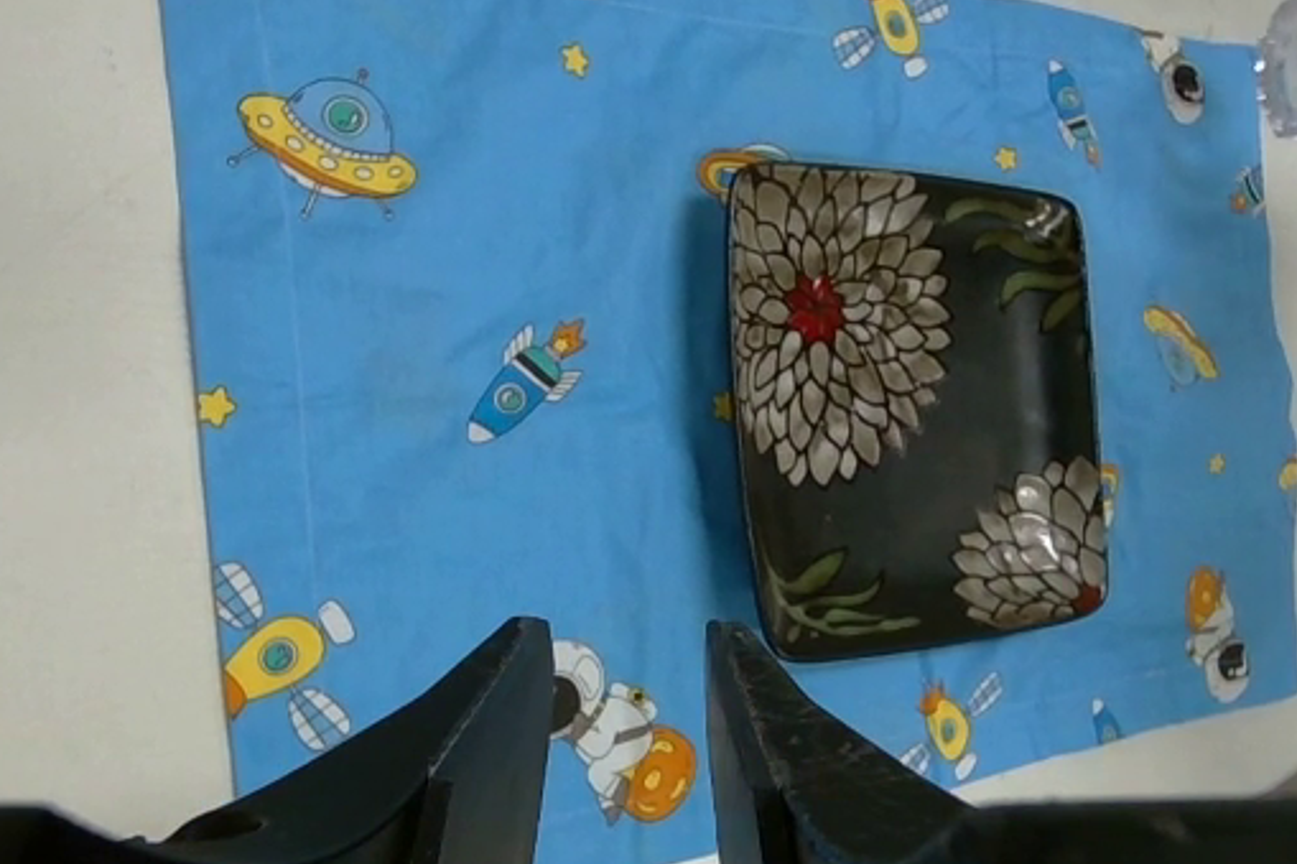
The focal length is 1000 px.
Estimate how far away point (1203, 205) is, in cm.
52.6
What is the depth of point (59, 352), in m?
0.293
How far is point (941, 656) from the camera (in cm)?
44.1
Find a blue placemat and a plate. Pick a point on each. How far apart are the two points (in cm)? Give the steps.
Blue placemat: pixel (465, 121), depth ~ 34.8 cm
Plate: pixel (905, 309), depth ~ 42.5 cm
Gap across the image ~ 18.0 cm
Depth gap = 42.5 - 34.8 = 7.7 cm
Distance = sqrt(gap across the image**2 + depth gap**2) = sqrt(18.0**2 + 7.7**2) = 19.6 cm
